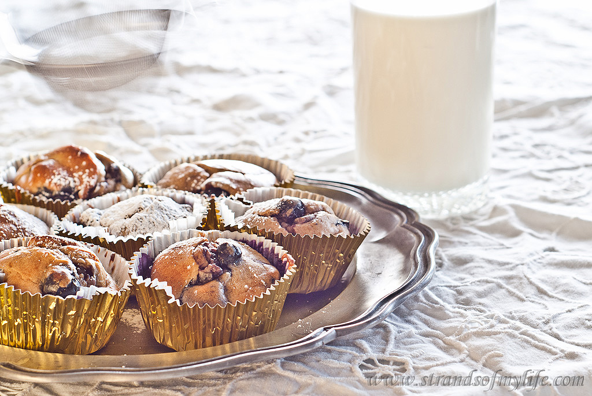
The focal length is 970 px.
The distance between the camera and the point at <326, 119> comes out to 67.2 cm.
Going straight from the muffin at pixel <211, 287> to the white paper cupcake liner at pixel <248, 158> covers 14.2 cm.
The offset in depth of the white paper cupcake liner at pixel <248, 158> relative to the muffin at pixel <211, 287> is 12.9 cm.
